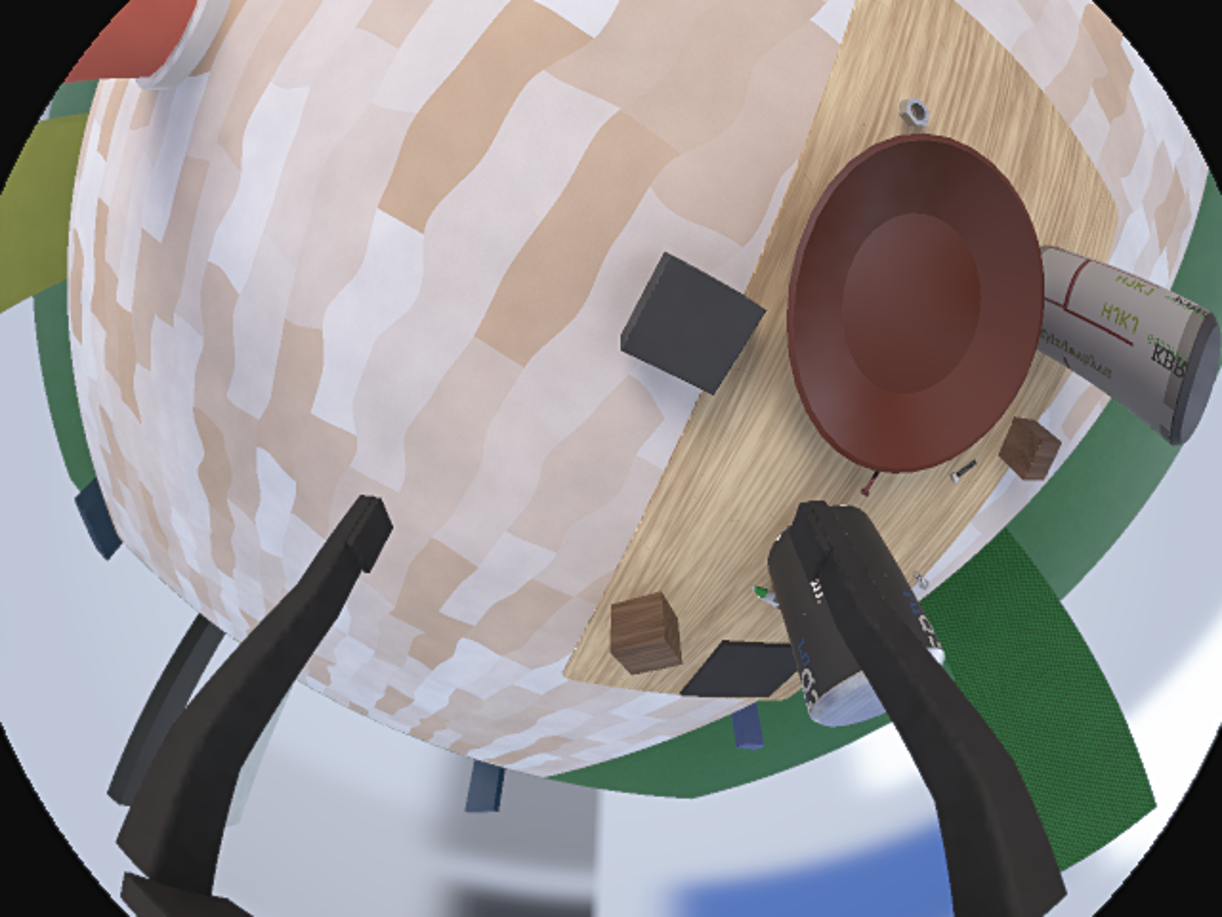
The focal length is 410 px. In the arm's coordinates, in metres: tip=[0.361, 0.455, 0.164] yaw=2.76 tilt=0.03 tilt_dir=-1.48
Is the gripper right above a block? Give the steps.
Block: at (690, 323)
Where the gripper would land: (605, 349)
Error right in the image: about 0.032 m
Error up in the image: about 0.018 m
Image right, in the arm's axes = (cos(yaw), sin(yaw)) = (cos(2.76), sin(2.76)) = (-0.928, 0.372)
Image up, in the arm's axes = (-sin(yaw), cos(yaw)) = (-0.372, -0.928)
Move = error right * image right + error up * image up = 0.032 * (-0.928, 0.372) + 0.018 * (-0.372, -0.928) = (-0.036, -0.005) m
Goal = tip + move = (0.361, 0.455) + (-0.036, -0.005) = (0.325, 0.450) m
Distance to move = sqrt((-0.036)^2 + (-0.005)^2) = 0.036 m
Lined up (within 0.02 m)? 0.036 >= 0.02, so no
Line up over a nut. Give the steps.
Nut: at (919, 113)
Where the gripper would land: (605, 349)
Error right in the image: about 0.140 m
Error up in the image: about 0.131 m
Image right, in the arm's axes = (cos(yaw), sin(yaw)) = (cos(2.76), sin(2.76)) = (-0.928, 0.372)
Image up, in the arm's axes = (-sin(yaw), cos(yaw)) = (-0.372, -0.928)
Move = error right * image right + error up * image up = 0.140 * (-0.928, 0.372) + 0.131 * (-0.372, -0.928) = (-0.179, -0.069) m
Goal = tip + move = (0.361, 0.455) + (-0.179, -0.069) = (0.182, 0.386) m
Distance to move = sqrt((-0.179)^2 + (-0.069)^2) = 0.192 m
Already lined up (within 0.02 m)? 0.192 >= 0.02, so no
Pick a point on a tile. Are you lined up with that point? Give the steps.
Tile: at (743, 671)
Where the gripper would land: (605, 349)
Error right in the image: about 0.120 m
Error up in the image: about -0.274 m
Image right, in the arm's axes = (cos(yaw), sin(yaw)) = (cos(2.76), sin(2.76)) = (-0.928, 0.372)
Image up, in the arm's axes = (-sin(yaw), cos(yaw)) = (-0.372, -0.928)
Move = error right * image right + error up * image up = 0.120 * (-0.928, 0.372) + (-0.274) * (-0.372, -0.928) = (-0.009, 0.299) m
Goal = tip + move = (0.361, 0.455) + (-0.009, 0.299) = (0.352, 0.754) m
Distance to move = sqrt((-0.009)^2 + 0.299^2) = 0.299 m
Lined up (within 0.02 m)? 0.299 >= 0.02, so no
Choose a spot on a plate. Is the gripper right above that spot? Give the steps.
Plate: at (913, 304)
Where the gripper would land: (605, 349)
Error right in the image: about 0.146 m
Error up in the image: about 0.036 m
Image right, in the arm's axes = (cos(yaw), sin(yaw)) = (cos(2.76), sin(2.76)) = (-0.928, 0.372)
Image up, in the arm's axes = (-sin(yaw), cos(yaw)) = (-0.372, -0.928)
Move = error right * image right + error up * image up = 0.146 * (-0.928, 0.372) + 0.036 * (-0.372, -0.928) = (-0.149, 0.021) m
Goal = tip + move = (0.361, 0.455) + (-0.149, 0.021) = (0.212, 0.476) m
Distance to move = sqrt((-0.149)^2 + 0.021^2) = 0.150 m
Lined up (within 0.02 m)? 0.150 >= 0.02, so no
